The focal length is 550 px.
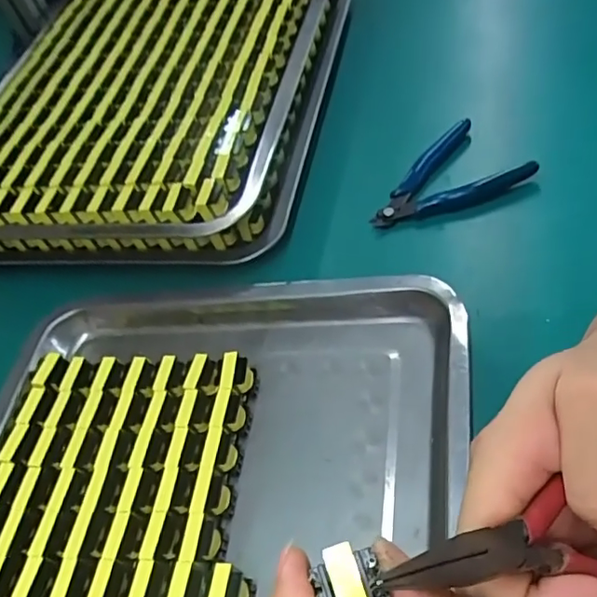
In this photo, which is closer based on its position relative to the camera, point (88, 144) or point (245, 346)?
point (245, 346)

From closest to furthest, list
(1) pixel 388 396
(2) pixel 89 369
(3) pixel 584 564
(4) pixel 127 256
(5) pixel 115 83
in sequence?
(3) pixel 584 564 < (1) pixel 388 396 < (2) pixel 89 369 < (4) pixel 127 256 < (5) pixel 115 83

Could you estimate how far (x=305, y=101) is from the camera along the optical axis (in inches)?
20.56

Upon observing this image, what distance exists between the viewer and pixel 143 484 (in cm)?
29.9

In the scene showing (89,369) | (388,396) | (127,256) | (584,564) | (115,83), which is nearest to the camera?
(584,564)

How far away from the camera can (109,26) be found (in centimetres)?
58.2

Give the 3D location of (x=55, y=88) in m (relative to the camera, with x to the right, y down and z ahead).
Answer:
(-0.197, -0.167, 0.538)

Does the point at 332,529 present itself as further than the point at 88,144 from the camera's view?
No

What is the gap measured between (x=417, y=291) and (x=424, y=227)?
0.083 metres

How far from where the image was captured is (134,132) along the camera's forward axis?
1.553ft

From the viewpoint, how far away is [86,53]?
0.570m

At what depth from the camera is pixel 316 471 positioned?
299 mm

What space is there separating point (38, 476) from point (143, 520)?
7.4cm

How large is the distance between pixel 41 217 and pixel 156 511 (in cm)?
24.7

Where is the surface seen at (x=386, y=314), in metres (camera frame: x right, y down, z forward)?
(0.056, 0.012, 0.342)

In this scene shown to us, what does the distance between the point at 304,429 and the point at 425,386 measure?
7.6 centimetres

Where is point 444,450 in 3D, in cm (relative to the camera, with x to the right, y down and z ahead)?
(7.7, 8.0, 27.2)

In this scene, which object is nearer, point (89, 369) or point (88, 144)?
point (89, 369)

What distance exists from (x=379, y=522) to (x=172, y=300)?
8.09 inches

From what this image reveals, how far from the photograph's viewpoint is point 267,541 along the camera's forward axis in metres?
0.277

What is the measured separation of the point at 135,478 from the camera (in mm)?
302

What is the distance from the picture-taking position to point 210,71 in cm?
50.5

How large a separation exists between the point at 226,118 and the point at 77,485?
278 millimetres
